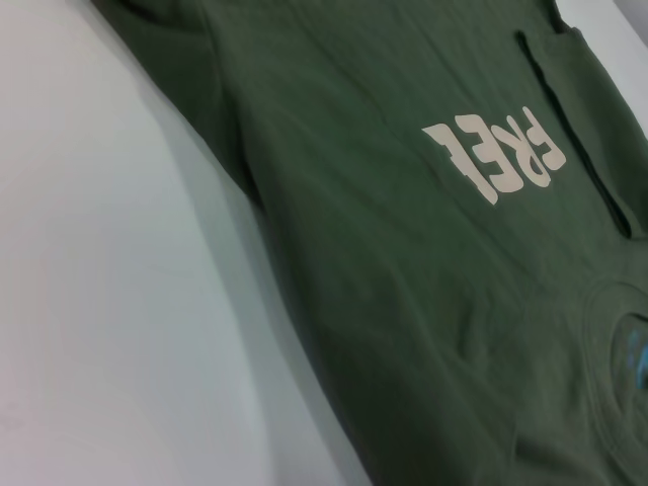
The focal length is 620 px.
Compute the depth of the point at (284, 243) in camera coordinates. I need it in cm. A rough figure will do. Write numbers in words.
Twenty-one centimetres.
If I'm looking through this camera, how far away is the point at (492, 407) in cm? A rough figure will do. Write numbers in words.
Twenty-four centimetres.
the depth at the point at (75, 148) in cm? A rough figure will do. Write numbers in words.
Nineteen centimetres.
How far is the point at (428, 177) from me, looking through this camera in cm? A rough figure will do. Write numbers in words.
Thirty centimetres.
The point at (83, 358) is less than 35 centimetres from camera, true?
Yes.
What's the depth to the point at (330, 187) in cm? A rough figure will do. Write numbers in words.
Twenty-four centimetres.
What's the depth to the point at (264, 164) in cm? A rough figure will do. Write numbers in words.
Twenty-two centimetres.
